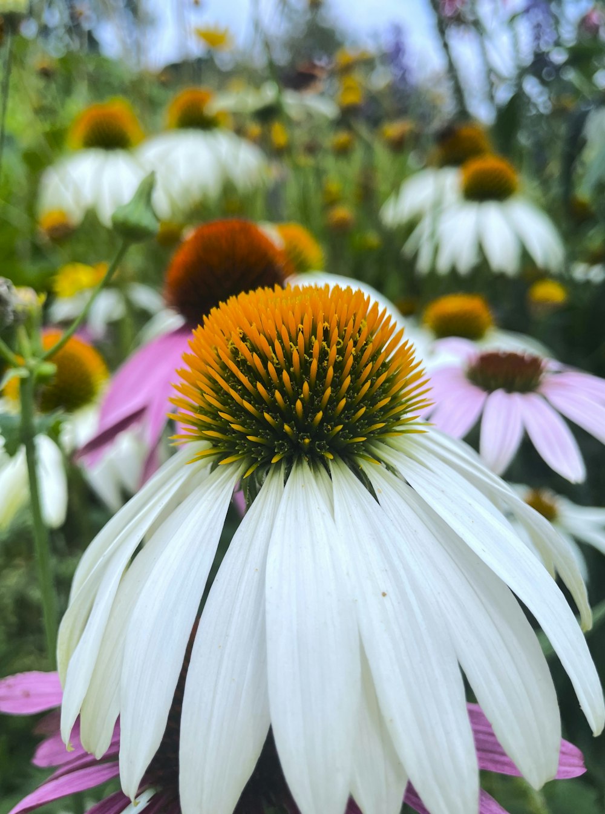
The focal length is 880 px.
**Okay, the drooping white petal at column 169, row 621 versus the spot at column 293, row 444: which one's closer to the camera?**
The drooping white petal at column 169, row 621 is in front.

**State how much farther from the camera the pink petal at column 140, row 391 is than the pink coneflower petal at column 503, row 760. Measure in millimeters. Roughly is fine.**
Roughly 83 mm.

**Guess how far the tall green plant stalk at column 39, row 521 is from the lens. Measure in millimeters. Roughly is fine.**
160 mm from the camera.

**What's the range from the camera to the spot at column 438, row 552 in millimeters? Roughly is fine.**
About 129 mm.

